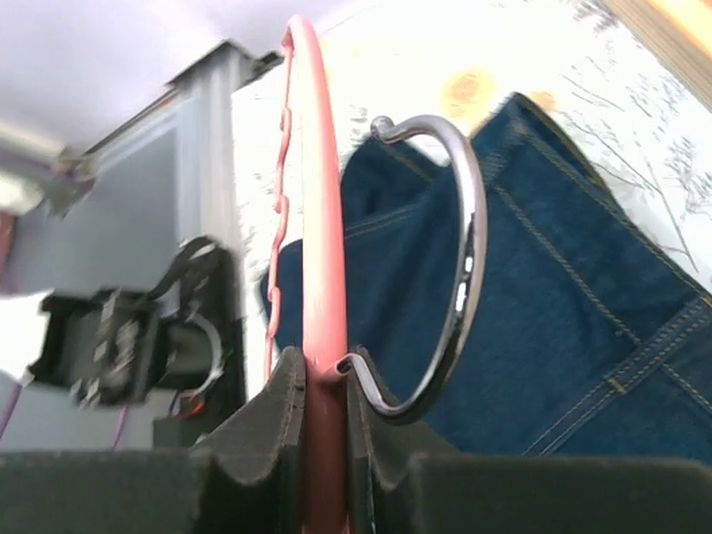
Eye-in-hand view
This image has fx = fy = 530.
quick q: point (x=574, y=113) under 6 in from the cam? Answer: No
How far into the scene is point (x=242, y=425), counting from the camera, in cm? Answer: 8.8 cm
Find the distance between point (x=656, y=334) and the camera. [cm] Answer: 25.6 cm
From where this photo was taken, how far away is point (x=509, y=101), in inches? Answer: 12.3 in
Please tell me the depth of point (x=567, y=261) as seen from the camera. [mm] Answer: 288 mm
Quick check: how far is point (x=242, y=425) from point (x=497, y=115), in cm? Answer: 27.5 cm
